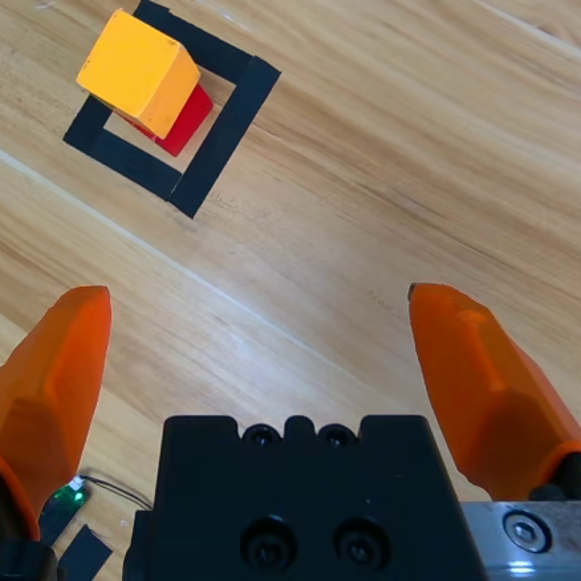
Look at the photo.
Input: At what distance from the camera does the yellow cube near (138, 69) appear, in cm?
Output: approximately 24.0 cm
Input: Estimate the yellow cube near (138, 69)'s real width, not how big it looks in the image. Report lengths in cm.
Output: approximately 5.0 cm
